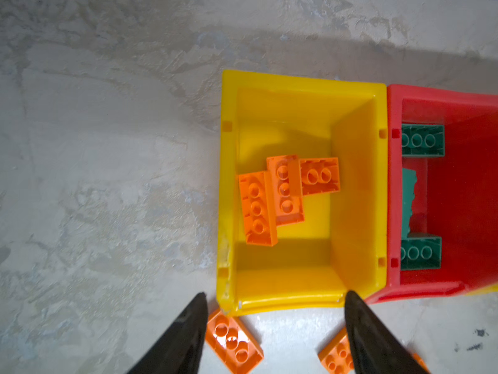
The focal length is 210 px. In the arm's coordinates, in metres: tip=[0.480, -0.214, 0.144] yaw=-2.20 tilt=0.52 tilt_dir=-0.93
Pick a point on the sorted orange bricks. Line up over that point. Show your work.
Sorted orange bricks: pixel (268, 197)
Spot straight below the gripper: (255, 244)
Error right in the image ≈ 0.011 m
Error up in the image ≈ 0.040 m
Image right, in the arm's axes = (cos(yaw), sin(yaw)) = (cos(-2.20), sin(-2.20)) = (-0.589, -0.808)
Image up, in the arm's axes = (-sin(yaw), cos(yaw)) = (0.808, -0.589)
Move = error right * image right + error up * image up = 0.011 * (-0.589, -0.808) + 0.040 * (0.808, -0.589) = (0.026, -0.032) m
New position = tip + move = (0.480, -0.214) + (0.026, -0.032) = (0.506, -0.246) m
Distance to move = sqrt(0.026^2 + (-0.032)^2) = 0.041 m
Lined up before moving (within 0.02 m)? 0.041 >= 0.02, so no
